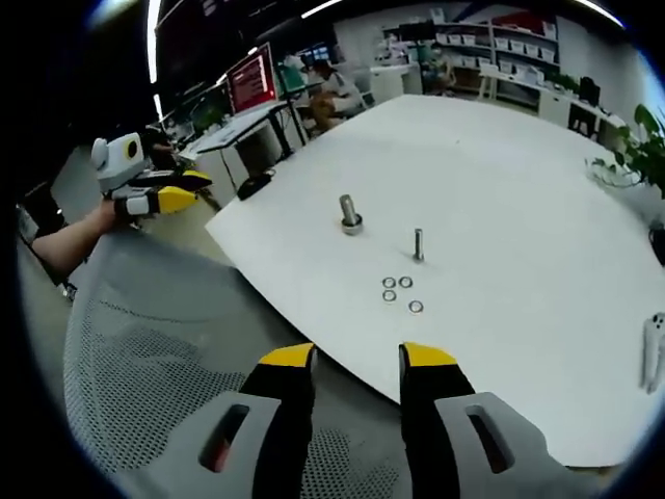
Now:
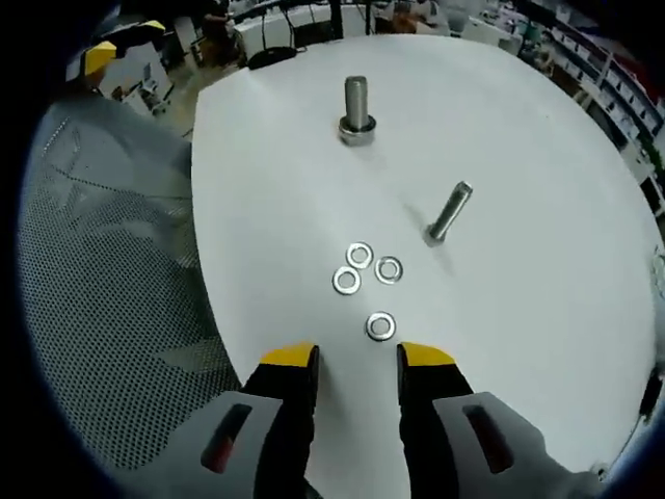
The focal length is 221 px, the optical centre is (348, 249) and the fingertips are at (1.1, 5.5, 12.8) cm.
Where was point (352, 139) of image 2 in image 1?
[354, 231]
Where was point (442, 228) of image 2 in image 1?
[419, 253]
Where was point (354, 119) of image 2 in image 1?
[350, 219]
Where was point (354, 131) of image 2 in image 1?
[352, 226]
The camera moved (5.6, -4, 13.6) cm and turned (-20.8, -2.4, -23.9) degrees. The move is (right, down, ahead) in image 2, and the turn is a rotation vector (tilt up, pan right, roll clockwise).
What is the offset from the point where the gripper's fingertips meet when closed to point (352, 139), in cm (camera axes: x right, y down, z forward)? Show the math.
Same point in image 1: (354, 231)
Lens distortion: small
Corrected for the turn = (354, 231) rotated by (20.8, 2.4, 23.9) degrees = (389, 153)
Shift in x = 389 - 352 = 37 px
Pixels from centre = 389 - 348 = 41 px
Depth = (focal length * move right - pixels from centre * move ahead) / shift = (221 * 5.6 - 41 * 13.6) / 37 = (1237.6 - 557.6) / 37 = 680 / 37 = 18.4 cm
Right of the camera ~ 0.4 cm
Down from the camera ~ -10.0 cm
From the fingertips = (right, down, depth) - fingertips = (0.4, -10.0, 18.4) - (1.1, 5.5, 12.8) = (-0.7, -15.5, 5.6) cm
Between the fingers? no
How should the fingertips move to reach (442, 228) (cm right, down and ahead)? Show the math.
Same point in image 1: (419, 253)
Lens distortion: too large to triangulate
Depth by eye ~ 13.8 cm
Right of the camera ~ 6.3 cm
Down from the camera ~ -1.4 cm
From the fingertips = (right, down, depth) - fingertips = (6.3, -1.4, 13.8) - (1.1, 5.5, 12.8) = (5.2, -6.9, 1.0) cm
Between the fingers? no
